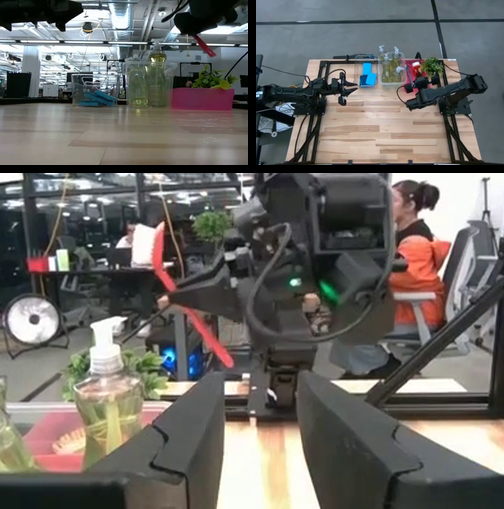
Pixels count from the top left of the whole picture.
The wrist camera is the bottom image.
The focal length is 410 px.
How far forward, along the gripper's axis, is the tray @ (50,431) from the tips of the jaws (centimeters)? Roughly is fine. 30 centimeters
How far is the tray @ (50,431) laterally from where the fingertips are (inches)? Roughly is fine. 8 inches left
